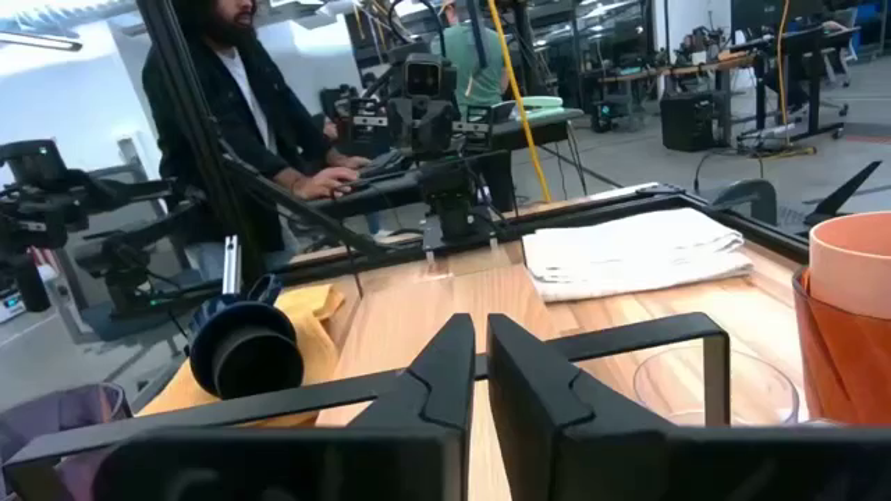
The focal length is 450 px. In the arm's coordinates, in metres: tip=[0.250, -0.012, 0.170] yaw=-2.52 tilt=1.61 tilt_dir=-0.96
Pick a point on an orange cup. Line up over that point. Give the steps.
Orange cup: pixel (852, 238)
Where the gripper would land: below the image
Gap right in the image ≈ 0.204 m
Gap up in the image ≈ 0.133 m
Image right, in the arm's axes = (cos(yaw), sin(yaw)) = (cos(-2.52), sin(-2.52)) = (-0.813, -0.582)
Image up, in the arm's axes = (-sin(yaw), cos(yaw)) = (0.582, -0.813)
Move = gap right × image right + gap up × image up = 0.204 × (-0.813, -0.582) + 0.133 × (0.582, -0.813) = (-0.088, -0.227) m
Target = tip + move = (0.250, -0.012) + (-0.088, -0.227) = (0.162, -0.239) m
Length of the move = √((-0.088)² + (-0.227)²) = 0.243 m
Lined up before moving (within 0.02 m)? 0.243 ≥ 0.02, so no
